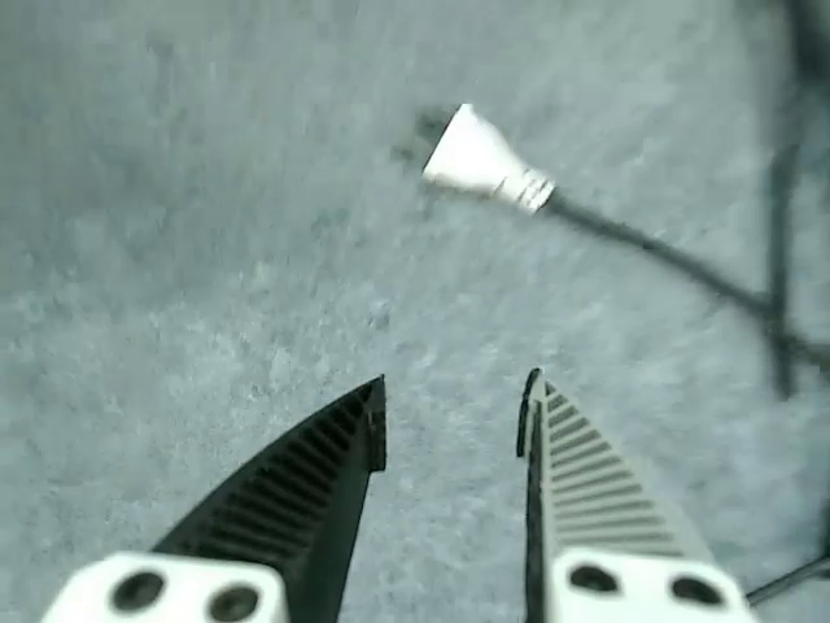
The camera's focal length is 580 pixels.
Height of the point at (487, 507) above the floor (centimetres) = 0.0
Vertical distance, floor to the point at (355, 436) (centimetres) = 9.3
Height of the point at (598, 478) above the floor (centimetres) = 10.6
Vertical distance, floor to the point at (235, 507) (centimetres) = 11.7
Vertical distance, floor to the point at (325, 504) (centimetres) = 11.2
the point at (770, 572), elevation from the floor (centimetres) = 0.0
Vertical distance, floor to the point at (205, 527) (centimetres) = 12.2
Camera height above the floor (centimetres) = 19.5
